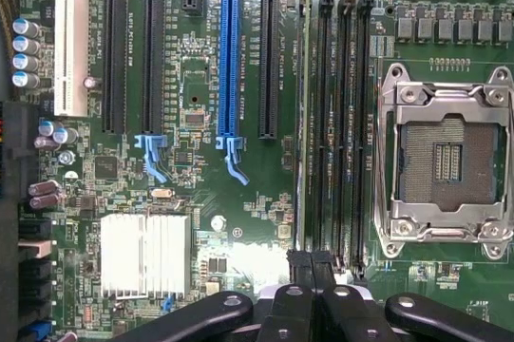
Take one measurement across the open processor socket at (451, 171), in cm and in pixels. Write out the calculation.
Actual size: about 8.3 cm
Endpoints: (451, 241), (453, 84)
Size in pixels = sqrt((453 - 451)^2 + (241 - 84)^2) = 157 px
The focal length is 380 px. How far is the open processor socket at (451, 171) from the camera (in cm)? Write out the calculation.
Distance = focal length * actual size / size in pixels = 380 * 8.3 / 157 = 20.1 cm
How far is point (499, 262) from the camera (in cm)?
20.0
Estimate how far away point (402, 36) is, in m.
0.193
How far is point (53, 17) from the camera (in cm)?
19.4
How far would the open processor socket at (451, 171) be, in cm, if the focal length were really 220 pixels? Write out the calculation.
Distance = focal length * actual size / size in pixels = 220 * 8.3 / 157 = 11.6 cm
